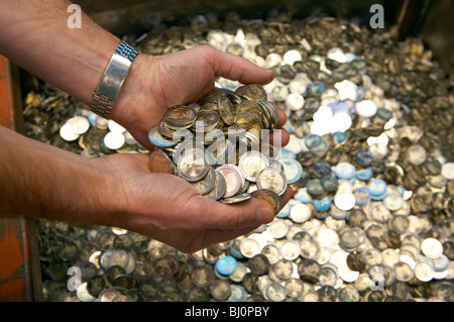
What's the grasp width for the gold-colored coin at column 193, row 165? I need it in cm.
Best guess: 2.5 centimetres.
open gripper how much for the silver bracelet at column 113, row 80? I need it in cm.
Probably around 1.7 centimetres.
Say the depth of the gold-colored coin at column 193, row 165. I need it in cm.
48.1 centimetres from the camera.
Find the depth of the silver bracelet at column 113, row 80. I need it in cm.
It's roughly 50.6 centimetres from the lens.
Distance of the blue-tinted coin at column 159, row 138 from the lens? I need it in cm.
I'd estimate 50.0 centimetres.
